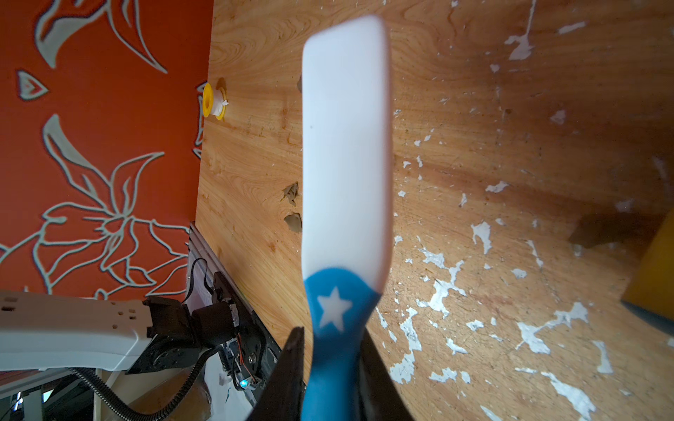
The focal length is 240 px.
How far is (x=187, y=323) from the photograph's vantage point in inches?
13.93

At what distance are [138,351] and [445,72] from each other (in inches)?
17.37

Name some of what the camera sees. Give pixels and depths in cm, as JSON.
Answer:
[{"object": "brush", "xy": [346, 146], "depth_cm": 6.8}]

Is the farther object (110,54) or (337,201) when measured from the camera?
(110,54)

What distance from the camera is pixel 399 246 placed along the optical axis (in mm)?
197

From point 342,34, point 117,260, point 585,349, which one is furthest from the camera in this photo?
point 117,260

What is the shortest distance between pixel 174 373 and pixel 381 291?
738 millimetres

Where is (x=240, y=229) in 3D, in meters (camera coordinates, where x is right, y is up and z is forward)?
(-0.155, -0.039, 0.411)

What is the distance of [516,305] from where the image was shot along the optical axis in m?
0.14

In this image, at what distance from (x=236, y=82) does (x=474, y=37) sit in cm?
37.7

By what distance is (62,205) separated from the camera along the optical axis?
0.46 m

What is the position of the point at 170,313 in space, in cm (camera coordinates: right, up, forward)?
(-23.0, -14.5, 33.9)

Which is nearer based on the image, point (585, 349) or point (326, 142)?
point (326, 142)

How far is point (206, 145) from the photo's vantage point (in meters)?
0.53

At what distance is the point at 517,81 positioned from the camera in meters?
0.14

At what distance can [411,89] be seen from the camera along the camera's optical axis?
0.617 feet

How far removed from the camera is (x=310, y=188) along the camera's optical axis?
7.2cm

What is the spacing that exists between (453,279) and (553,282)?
0.05 meters
